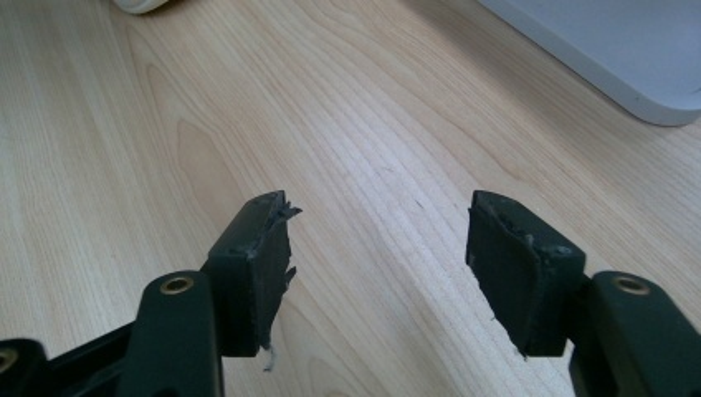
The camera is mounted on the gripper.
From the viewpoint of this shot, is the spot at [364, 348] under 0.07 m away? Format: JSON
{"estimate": false}
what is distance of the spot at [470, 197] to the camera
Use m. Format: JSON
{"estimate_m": 0.176}
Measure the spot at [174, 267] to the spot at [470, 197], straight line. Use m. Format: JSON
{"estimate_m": 0.151}
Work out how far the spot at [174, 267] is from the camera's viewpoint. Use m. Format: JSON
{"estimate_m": 0.179}
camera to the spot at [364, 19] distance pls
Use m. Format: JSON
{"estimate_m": 0.235}
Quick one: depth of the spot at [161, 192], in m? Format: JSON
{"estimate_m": 0.198}
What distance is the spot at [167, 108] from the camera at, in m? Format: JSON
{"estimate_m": 0.223}
